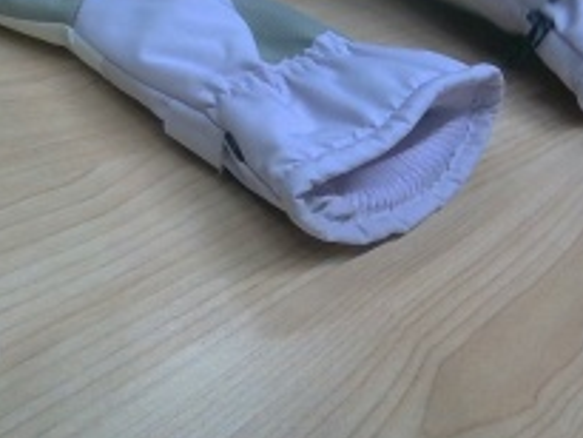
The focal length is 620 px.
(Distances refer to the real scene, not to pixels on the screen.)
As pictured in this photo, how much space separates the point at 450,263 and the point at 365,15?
208mm

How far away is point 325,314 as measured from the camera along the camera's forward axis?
0.175 meters

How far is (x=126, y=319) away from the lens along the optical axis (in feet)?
0.520

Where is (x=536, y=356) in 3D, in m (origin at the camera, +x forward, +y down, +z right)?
(0.178, 0.038, 0.067)

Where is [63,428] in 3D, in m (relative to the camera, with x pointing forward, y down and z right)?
(0.132, 0.046, -0.050)

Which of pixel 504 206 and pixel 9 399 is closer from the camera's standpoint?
pixel 9 399

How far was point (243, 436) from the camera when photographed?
0.140m

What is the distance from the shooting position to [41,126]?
0.217 metres

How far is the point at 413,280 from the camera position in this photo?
193 millimetres

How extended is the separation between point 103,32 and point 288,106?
8.5 cm

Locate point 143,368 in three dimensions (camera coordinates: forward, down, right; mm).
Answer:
(148, 36, -36)

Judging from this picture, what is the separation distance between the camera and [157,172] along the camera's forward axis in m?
0.210

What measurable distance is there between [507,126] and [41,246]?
20.8 centimetres

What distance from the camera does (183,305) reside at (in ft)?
0.546

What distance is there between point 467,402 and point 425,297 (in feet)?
0.118

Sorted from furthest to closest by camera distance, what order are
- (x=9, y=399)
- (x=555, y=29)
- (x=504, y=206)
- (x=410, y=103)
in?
(x=555, y=29) > (x=504, y=206) > (x=410, y=103) > (x=9, y=399)

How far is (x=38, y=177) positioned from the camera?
0.195 metres

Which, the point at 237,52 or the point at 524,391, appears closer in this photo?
the point at 524,391

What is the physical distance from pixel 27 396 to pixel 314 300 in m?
0.081

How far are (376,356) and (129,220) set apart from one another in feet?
0.275

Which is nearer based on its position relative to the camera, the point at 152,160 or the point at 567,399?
the point at 567,399

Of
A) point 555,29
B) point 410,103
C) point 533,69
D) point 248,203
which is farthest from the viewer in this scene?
point 533,69

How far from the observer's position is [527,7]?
12.20 inches
